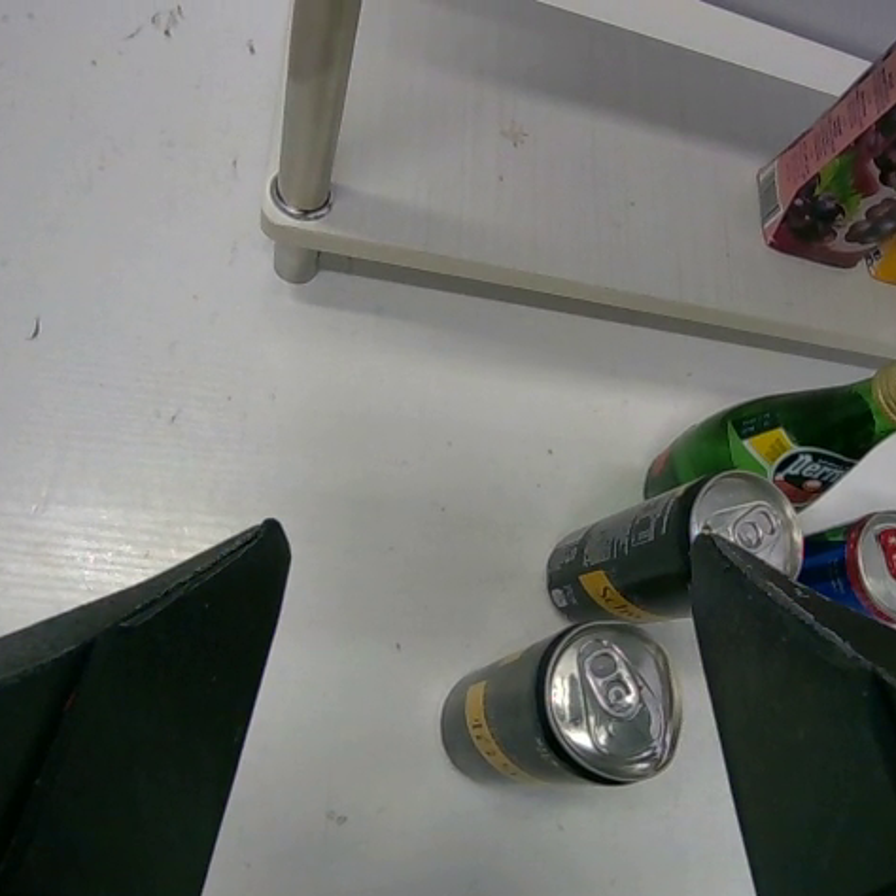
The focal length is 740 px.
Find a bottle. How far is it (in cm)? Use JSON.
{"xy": [802, 439], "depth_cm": 34.3}
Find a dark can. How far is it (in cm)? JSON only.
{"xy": [583, 707], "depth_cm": 25.4}
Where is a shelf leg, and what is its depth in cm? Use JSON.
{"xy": [322, 27], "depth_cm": 26.3}
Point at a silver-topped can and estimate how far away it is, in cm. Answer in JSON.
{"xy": [881, 566], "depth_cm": 33.0}
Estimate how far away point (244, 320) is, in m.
0.405
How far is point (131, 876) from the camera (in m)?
0.091
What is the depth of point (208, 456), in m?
0.378
